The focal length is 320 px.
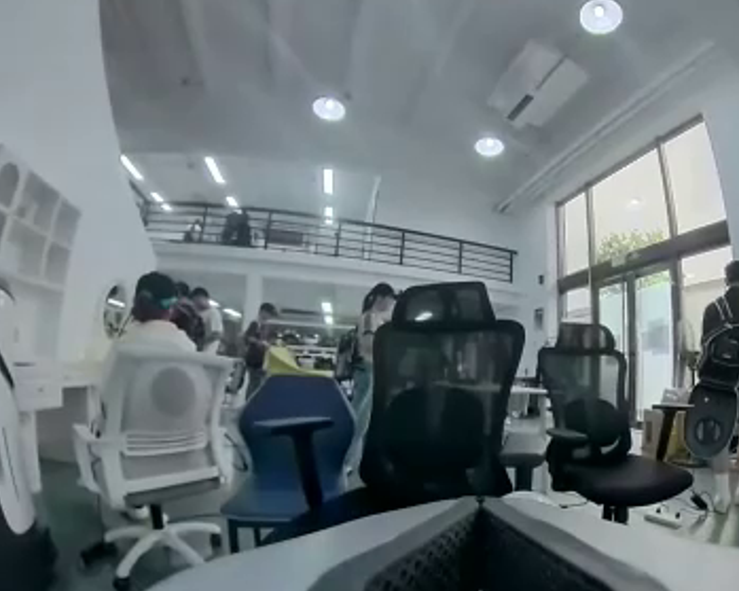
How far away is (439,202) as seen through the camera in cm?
637.4

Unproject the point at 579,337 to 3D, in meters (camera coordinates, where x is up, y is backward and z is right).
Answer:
(-0.194, -1.351, 1.029)

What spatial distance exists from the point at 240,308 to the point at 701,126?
7391 millimetres

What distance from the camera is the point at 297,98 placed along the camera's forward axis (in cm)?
534.9

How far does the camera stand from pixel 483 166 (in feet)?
19.559

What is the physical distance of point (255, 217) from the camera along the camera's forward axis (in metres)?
6.232

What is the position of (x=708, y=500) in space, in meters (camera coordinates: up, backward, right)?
(-1.277, -0.994, 2.026)

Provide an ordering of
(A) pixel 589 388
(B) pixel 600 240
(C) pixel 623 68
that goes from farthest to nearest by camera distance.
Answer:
(B) pixel 600 240 > (C) pixel 623 68 > (A) pixel 589 388

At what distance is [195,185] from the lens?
248.29 inches

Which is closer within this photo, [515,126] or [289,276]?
[515,126]

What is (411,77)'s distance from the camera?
4.645 meters

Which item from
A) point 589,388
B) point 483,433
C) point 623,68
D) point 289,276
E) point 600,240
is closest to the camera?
point 483,433

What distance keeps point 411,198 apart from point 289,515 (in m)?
6.162

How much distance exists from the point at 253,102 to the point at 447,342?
6.090m

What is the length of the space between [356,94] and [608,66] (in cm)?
385.9

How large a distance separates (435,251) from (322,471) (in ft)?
17.753

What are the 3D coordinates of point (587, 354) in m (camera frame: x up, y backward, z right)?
(-0.277, -1.308, 1.058)

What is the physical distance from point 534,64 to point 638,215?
2.648 metres

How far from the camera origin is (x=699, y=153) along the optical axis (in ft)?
8.374

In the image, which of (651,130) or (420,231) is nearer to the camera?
(651,130)

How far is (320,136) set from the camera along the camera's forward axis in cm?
603.8

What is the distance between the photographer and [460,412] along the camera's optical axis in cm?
88.3

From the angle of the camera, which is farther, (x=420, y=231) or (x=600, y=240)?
(x=420, y=231)
